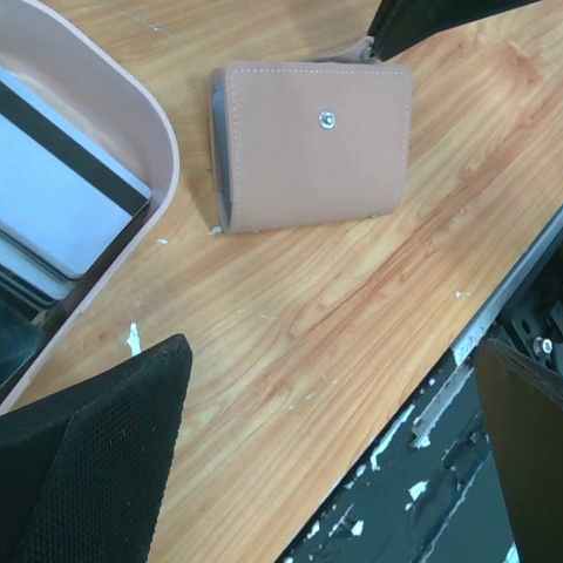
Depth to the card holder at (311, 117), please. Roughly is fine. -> approx. 237 millimetres
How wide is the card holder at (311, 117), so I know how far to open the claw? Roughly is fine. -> approx. 103 millimetres
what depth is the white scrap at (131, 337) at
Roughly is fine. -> approx. 212 millimetres
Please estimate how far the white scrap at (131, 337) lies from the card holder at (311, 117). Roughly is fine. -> approx. 127 millimetres
